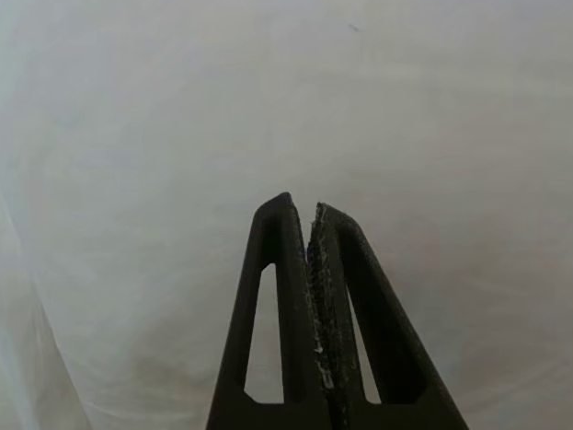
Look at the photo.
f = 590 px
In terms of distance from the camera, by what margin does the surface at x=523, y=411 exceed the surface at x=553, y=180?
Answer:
31 millimetres
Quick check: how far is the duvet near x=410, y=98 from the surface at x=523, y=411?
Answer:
106 millimetres
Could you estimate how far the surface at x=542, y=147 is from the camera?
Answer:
155 millimetres
